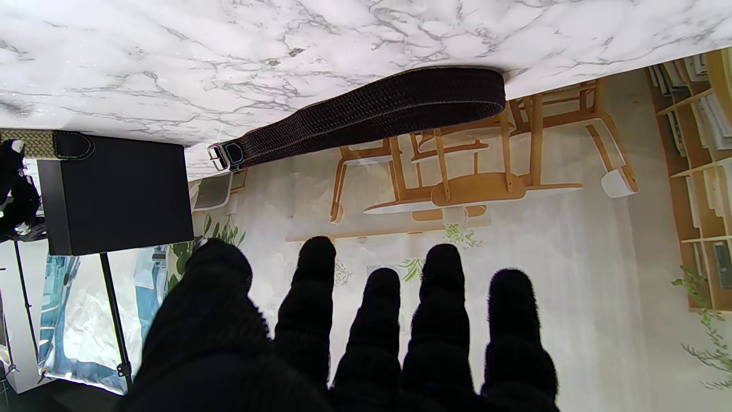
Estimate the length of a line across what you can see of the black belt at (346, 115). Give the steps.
Physical size ≈ 37.4 cm
Edge pixels: (229, 140), (504, 83)
Apparent size = √((504 - 229)² + (140 - 83)²) = 281 px
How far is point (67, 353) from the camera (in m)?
1.62
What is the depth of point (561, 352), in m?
0.56
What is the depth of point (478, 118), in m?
0.36
